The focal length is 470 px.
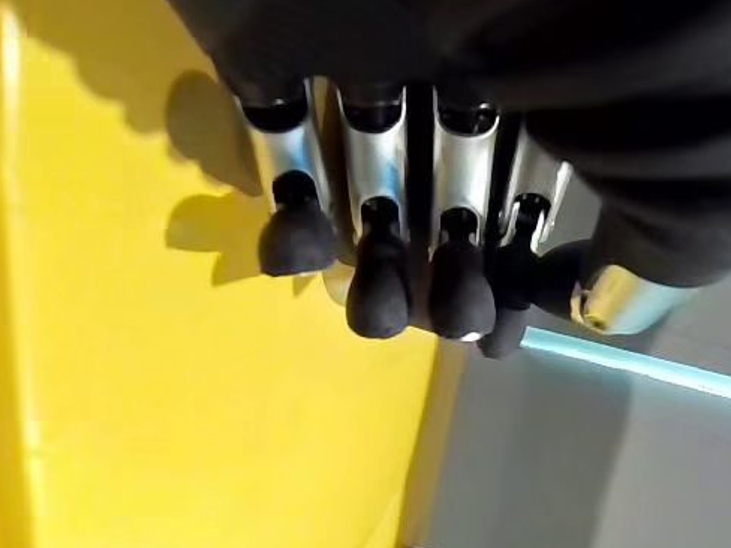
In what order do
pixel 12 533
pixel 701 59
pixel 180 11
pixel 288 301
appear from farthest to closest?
1. pixel 288 301
2. pixel 12 533
3. pixel 180 11
4. pixel 701 59

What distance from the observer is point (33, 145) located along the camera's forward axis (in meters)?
0.084

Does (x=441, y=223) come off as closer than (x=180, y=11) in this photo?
No

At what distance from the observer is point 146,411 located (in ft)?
0.383

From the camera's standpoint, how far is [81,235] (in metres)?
0.094

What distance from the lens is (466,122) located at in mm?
94

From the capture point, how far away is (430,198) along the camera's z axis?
114 mm

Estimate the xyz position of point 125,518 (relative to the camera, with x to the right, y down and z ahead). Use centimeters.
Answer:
(-5.8, 6.0, 11.7)

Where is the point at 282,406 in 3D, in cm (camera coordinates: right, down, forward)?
(-3.1, 5.0, 17.7)

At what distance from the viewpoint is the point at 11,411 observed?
88mm

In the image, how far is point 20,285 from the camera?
0.086m

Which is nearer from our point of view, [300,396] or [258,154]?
[258,154]

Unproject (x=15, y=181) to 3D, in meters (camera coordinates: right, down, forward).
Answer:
(-0.054, -0.014, 0.083)

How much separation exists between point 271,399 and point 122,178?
94 mm

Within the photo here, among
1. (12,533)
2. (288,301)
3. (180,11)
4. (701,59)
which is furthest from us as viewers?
(288,301)

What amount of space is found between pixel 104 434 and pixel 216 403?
37mm

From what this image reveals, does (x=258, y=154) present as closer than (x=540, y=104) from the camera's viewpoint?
No

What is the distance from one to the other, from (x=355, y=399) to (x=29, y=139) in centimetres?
19.0

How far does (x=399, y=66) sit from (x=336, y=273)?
3.69 inches

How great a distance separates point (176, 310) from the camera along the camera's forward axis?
0.391ft

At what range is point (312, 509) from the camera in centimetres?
22.6

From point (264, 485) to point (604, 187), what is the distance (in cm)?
16.5

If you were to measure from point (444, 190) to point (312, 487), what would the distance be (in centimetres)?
17.1
